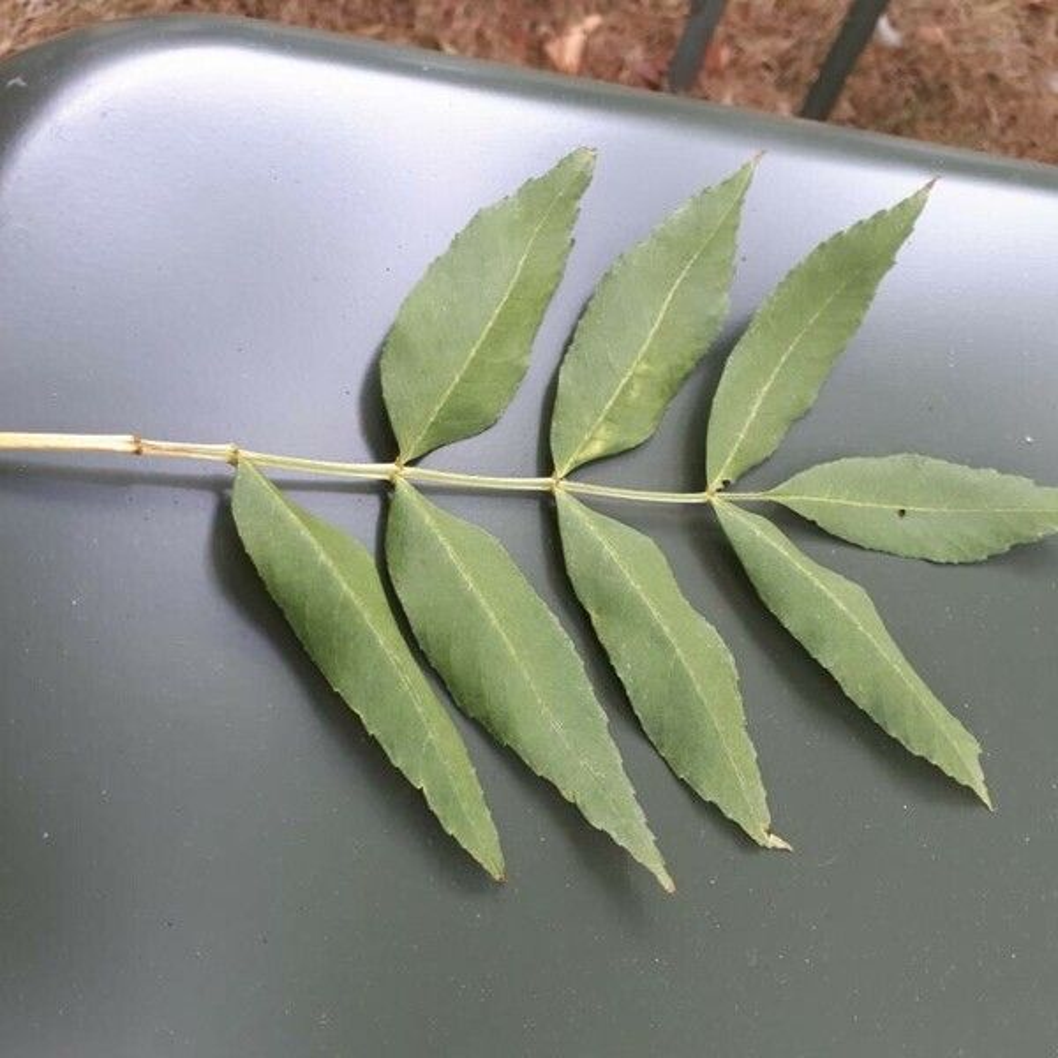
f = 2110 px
The segment joining the surface at (x=286, y=448) and the green leaflet at (x=364, y=655) has a length of 4 centimeters.
Measured point to point, the surface at (x=619, y=526) and the surface at (x=1013, y=658) are 8 centimeters apart.
In camera coordinates, the green leaflet at (x=364, y=655) has a depth of 32 centimeters.
In camera coordinates, the surface at (x=556, y=334) has a depth of 35 centimeters.
The camera sees the surface at (x=1013, y=658) at a depth of 37 centimeters.
From the viewpoint of this photo, the surface at (x=619, y=526) is 34 centimeters away.
Looking through the camera, the surface at (x=286, y=448) is about 34 centimeters away.
